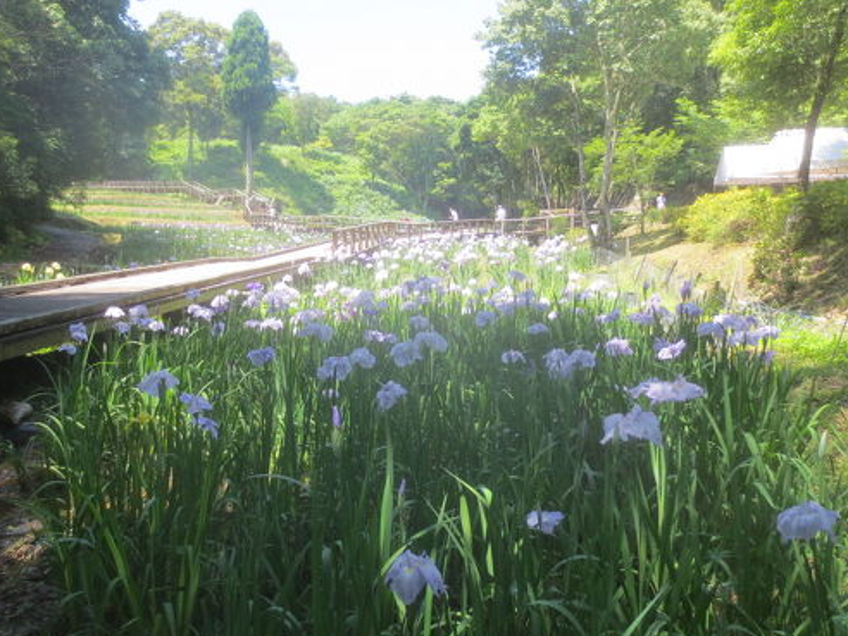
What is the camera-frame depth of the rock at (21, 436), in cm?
403.1
